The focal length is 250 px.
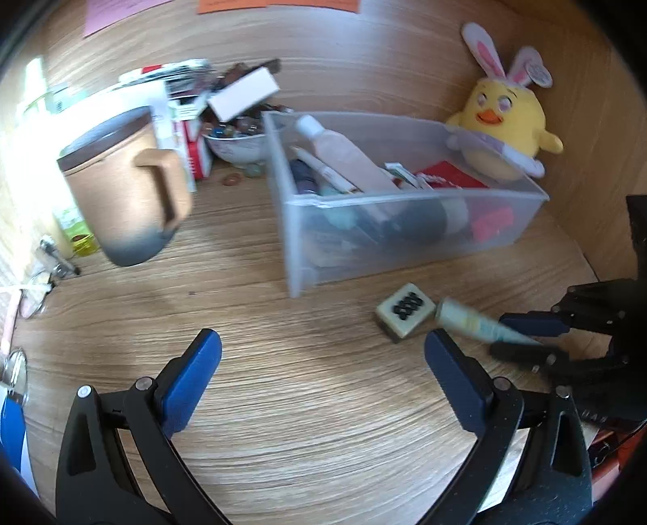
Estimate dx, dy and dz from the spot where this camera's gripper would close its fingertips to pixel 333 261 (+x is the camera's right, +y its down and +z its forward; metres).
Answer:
(0.006, -0.035, 0.023)

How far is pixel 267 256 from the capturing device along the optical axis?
188mm

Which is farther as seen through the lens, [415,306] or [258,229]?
[258,229]

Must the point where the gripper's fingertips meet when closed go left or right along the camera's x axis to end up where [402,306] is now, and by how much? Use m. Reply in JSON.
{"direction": "right", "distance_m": 0.049}

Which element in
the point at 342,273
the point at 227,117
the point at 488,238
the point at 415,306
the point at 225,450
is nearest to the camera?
the point at 225,450

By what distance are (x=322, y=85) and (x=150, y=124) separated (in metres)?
0.250

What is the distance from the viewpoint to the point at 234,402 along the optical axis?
0.116 m

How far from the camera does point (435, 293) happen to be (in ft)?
0.572

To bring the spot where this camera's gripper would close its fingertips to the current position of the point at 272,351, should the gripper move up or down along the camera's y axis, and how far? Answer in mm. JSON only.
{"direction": "down", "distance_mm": 19}

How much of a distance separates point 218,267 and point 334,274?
0.089 m

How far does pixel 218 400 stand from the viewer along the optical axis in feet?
0.377

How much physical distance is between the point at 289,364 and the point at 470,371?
0.323 feet

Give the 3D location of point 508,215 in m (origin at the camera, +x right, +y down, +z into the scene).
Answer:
(0.163, -0.040, 0.171)

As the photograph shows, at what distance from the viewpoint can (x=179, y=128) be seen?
18.7cm

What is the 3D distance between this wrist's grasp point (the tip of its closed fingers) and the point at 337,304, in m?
0.036

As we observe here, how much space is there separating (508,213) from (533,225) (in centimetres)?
17.1

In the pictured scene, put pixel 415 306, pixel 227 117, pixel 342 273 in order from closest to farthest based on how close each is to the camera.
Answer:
pixel 415 306 < pixel 342 273 < pixel 227 117

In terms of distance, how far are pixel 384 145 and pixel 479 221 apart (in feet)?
0.496

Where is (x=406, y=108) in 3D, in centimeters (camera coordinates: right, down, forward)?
(13.5, -24.9, 33.5)

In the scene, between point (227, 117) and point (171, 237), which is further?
point (227, 117)

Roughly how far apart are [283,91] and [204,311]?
0.967 ft

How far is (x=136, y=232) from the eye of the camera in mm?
147

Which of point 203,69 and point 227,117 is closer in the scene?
point 203,69

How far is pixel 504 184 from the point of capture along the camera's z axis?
0.721 feet

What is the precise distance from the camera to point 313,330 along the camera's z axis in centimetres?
15.1

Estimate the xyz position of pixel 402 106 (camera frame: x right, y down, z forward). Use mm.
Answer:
(127, -251, 331)

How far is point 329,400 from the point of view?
122mm
